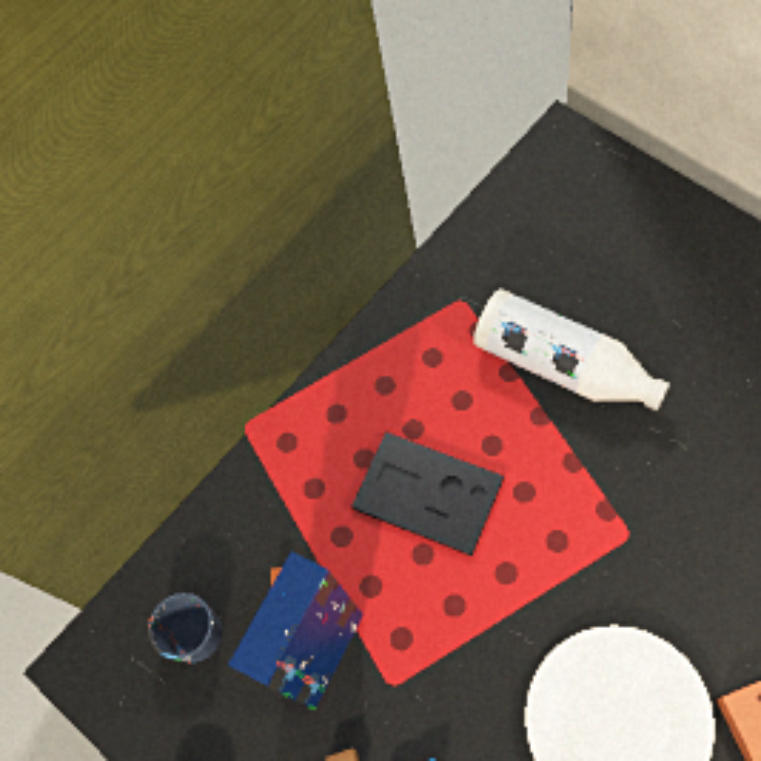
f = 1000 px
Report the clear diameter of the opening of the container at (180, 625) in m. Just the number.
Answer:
0.056
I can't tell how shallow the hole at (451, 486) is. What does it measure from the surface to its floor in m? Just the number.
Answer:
0.007
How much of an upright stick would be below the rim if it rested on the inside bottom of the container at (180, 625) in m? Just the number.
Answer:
0.044
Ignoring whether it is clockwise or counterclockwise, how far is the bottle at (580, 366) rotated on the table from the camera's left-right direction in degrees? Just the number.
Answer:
31
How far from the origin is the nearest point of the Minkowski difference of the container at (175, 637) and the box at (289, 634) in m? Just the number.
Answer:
0.076
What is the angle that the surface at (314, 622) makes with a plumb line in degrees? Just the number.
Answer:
1
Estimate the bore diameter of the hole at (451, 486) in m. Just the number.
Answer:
0.024
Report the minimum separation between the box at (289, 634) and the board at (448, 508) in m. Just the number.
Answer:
0.090
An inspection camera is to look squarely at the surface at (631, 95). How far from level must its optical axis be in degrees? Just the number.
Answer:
0
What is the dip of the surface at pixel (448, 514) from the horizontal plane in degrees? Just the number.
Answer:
2
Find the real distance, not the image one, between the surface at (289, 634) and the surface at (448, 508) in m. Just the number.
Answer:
0.267
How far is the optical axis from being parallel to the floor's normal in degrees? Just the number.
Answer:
25
